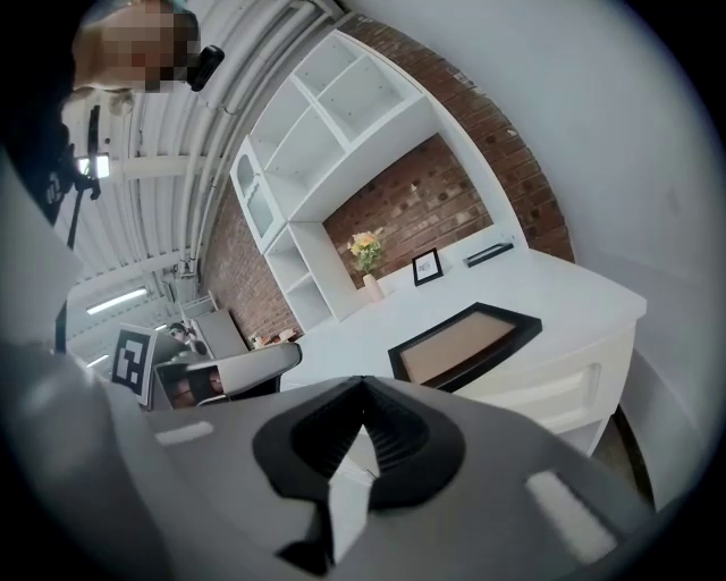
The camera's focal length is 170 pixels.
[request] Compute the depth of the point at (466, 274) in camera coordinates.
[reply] Around 43.9 centimetres.
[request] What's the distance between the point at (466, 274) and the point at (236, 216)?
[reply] It's about 198.5 centimetres.
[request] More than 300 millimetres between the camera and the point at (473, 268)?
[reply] Yes
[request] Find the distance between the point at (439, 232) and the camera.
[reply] Around 69.7 centimetres.
